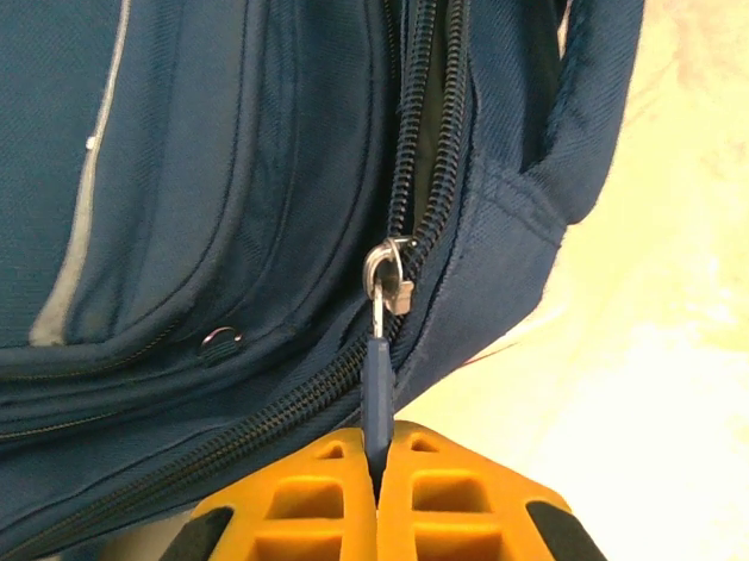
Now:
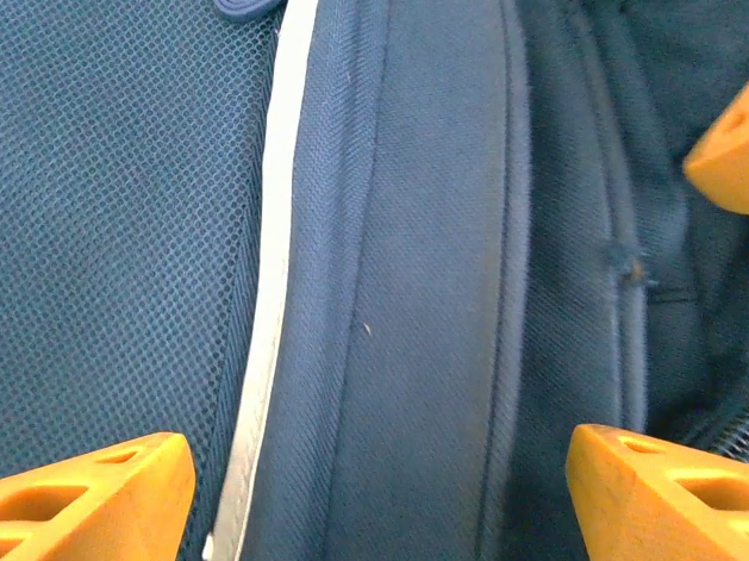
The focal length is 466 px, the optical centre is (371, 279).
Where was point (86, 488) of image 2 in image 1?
on the gripper
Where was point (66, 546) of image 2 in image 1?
on the gripper
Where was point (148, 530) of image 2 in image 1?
on the gripper
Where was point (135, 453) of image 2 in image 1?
on the gripper
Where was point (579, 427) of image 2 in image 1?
on the gripper
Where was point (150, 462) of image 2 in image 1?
on the gripper
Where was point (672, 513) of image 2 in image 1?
on the gripper
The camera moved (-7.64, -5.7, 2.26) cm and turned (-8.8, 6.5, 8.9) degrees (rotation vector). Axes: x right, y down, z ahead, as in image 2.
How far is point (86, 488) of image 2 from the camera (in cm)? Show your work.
Match in image 1: it moves with the camera, so can't triangulate
Depth ≈ 7.0 cm
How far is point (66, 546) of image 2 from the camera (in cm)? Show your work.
Match in image 1: it moves with the camera, so can't triangulate
Depth ≈ 5.8 cm
